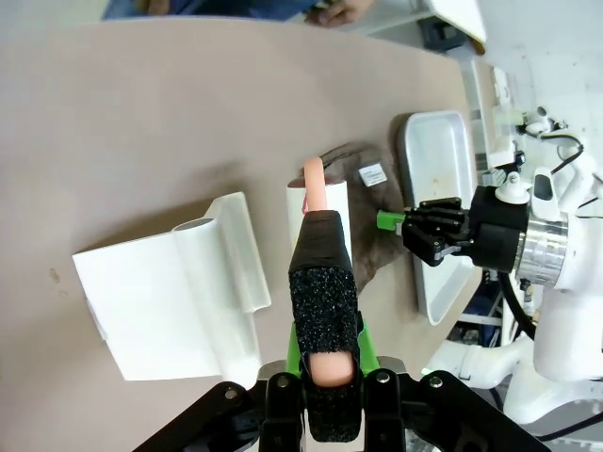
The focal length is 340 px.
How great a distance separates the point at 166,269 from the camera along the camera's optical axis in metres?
0.194

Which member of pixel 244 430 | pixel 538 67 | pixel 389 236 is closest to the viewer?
pixel 244 430

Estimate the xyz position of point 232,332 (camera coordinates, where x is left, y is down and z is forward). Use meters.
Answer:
(0.040, 0.059, 0.189)

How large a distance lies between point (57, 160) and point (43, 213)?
3.6cm

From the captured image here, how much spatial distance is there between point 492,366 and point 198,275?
825 millimetres

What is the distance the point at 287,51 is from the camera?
12.82 inches

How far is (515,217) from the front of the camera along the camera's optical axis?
0.308 m

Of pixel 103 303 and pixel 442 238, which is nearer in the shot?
pixel 103 303

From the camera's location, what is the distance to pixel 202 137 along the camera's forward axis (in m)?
0.266

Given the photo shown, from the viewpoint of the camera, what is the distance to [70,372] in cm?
19.1

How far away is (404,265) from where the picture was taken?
0.517 m

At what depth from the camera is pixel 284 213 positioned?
33.5 cm

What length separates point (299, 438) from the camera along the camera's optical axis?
7.9cm

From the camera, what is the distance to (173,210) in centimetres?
25.2

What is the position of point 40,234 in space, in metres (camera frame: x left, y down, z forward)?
(0.172, 0.002, 0.179)

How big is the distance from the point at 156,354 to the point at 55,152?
0.507 feet

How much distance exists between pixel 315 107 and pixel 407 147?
17.2cm

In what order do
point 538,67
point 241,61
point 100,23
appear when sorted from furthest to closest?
point 538,67 → point 241,61 → point 100,23

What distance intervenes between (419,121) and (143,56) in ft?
1.424

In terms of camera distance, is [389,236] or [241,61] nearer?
[241,61]

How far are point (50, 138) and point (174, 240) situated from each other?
0.119m

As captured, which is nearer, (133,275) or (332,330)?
(332,330)

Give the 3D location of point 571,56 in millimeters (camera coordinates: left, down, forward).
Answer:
(-2495, -1611, 2137)
